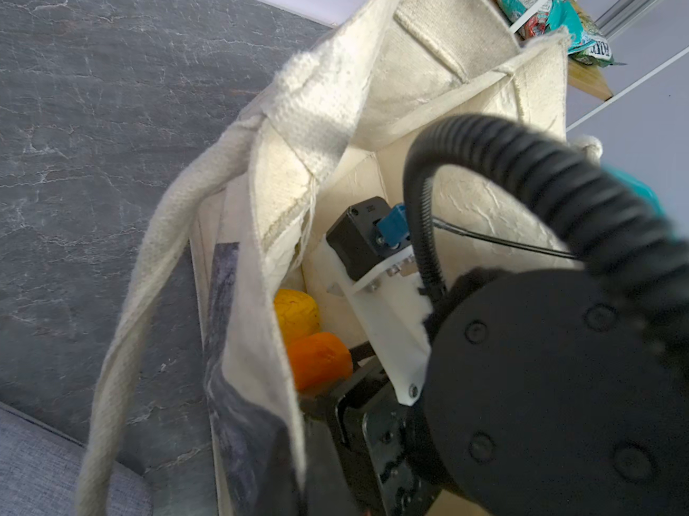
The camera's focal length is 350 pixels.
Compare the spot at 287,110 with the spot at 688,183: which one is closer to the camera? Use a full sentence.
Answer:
Weighing the spot at 287,110 against the spot at 688,183 for camera distance, the nearer is the spot at 287,110.
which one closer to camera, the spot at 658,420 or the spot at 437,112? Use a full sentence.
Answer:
Looking at the spot at 658,420 and the spot at 437,112, what sits nearer the lens is the spot at 658,420.
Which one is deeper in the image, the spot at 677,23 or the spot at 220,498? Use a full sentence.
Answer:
Comparing the spot at 677,23 and the spot at 220,498, the more distant object is the spot at 677,23.
